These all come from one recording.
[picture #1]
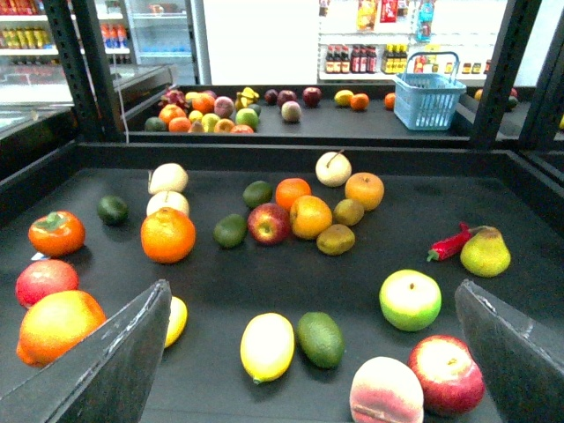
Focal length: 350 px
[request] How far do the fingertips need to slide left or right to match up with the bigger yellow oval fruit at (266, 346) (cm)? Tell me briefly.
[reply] Probably 2.8 centimetres to the left.
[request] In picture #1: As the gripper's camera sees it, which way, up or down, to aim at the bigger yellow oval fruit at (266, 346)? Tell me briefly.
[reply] The gripper should go down.
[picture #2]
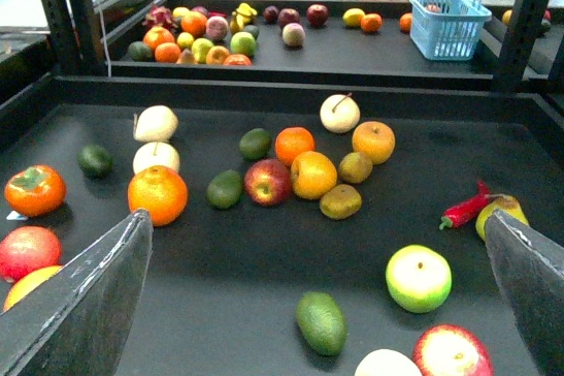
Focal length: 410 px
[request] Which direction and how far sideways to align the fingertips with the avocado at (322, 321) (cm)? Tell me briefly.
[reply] Roughly 4.0 centimetres to the right.
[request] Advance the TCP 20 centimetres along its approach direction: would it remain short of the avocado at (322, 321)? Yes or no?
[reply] yes
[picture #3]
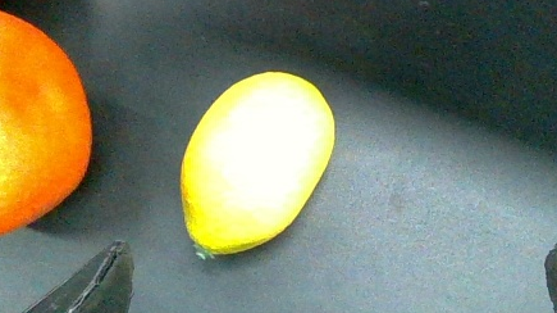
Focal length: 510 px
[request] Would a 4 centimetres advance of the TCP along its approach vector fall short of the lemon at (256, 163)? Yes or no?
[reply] yes
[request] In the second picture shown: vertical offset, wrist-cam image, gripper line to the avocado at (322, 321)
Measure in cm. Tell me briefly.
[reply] Around 37.3 centimetres down, I think.
